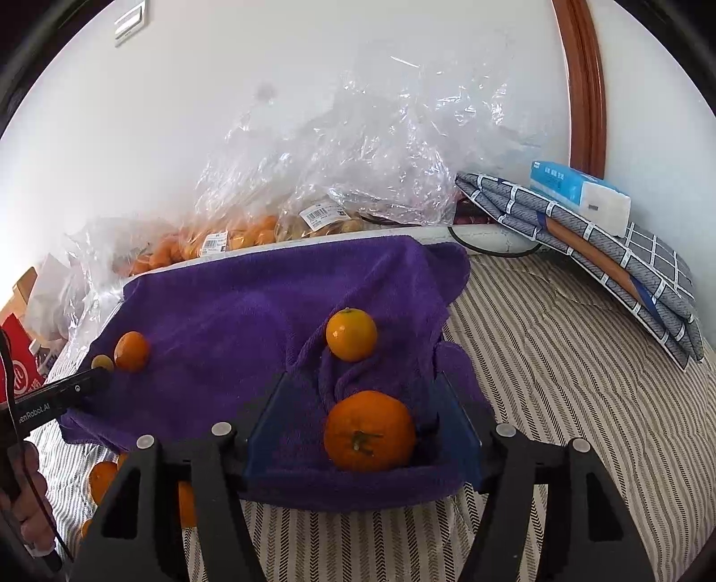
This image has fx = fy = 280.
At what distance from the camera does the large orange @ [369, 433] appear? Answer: Along the camera's viewing axis, the large orange @ [369, 433] is 4.1 inches out.
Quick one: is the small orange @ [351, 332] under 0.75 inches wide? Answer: Nope.
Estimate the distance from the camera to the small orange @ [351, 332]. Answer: The small orange @ [351, 332] lies at roughly 6.6 inches from the camera.
